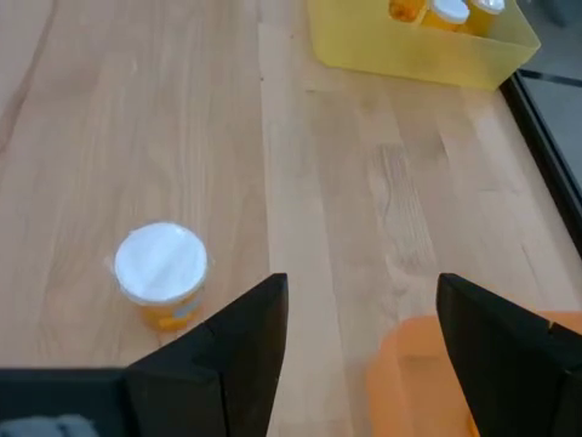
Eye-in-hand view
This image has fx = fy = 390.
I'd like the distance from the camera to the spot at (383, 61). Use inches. It's about 16.5 inches away.
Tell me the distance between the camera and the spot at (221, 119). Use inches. Maybe 13.9 inches.
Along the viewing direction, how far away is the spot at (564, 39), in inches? The camera is 96.7 inches from the spot at (564, 39).
